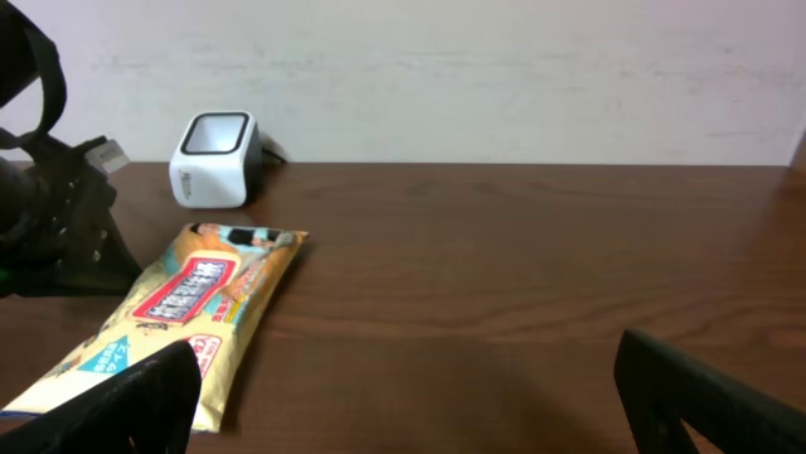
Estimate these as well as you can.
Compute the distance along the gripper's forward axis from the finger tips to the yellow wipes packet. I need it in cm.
17.7 cm.
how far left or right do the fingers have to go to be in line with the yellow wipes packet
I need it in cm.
Left: 15.0 cm.
